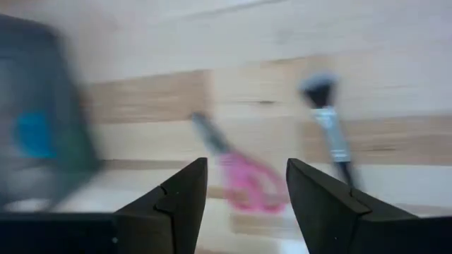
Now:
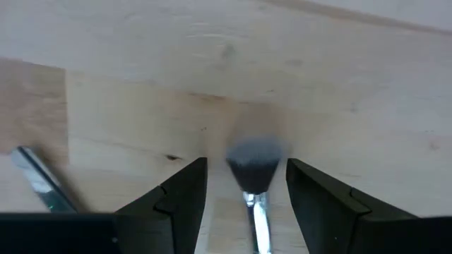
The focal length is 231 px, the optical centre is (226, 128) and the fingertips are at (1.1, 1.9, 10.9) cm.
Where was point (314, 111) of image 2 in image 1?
[350, 47]
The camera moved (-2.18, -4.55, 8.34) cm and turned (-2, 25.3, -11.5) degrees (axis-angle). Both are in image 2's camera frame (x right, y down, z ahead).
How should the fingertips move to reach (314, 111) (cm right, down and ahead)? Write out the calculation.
In image 1: (350, 47)
Lens distortion: small
With the camera's turn undone = (350, 47) rotated by (2, -25.3, 11.5) degrees = (251, 63)
Parallax in x = 251 - 314 = -63 px
Pixels from centre = 251 - 226 = 25 px
Depth = (focal length * move right - pixels from centre * move ahead) / parallax = (231 * (-2.18) - 25 * 8.34) / (-63) = (-503.58 - 208.5) / (-63) = -712.08 / (-63) = 11.3 cm
Right of the camera = (x - centre x) * depth / focal length = (314 - 226) * 11.3 / 231 = 4.3 cm
Down from the camera = (y - centre y) * depth / focal length = (111 - 128) * 11.3 / 231 = -0.8 cm
Offset = (right, down, depth) - fingertips = (4.3, -0.8, 11.3) - (1.1, 1.9, 10.9) = (3.2, -2.7, 0.4) cm
Is that point where the fingertips would close? no
